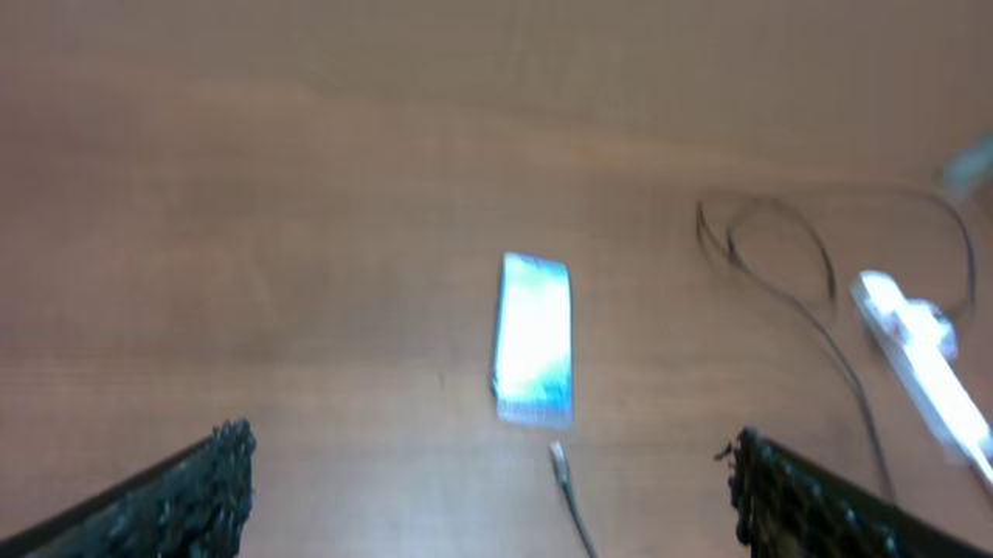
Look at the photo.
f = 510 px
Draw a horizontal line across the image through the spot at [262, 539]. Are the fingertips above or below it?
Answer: Above
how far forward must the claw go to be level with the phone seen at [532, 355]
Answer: 33.7 centimetres
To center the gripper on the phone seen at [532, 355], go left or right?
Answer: Right
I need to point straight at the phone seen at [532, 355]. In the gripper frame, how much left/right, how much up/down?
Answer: Right 3.4 centimetres, then down 20.9 centimetres
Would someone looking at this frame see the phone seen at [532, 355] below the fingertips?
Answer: No
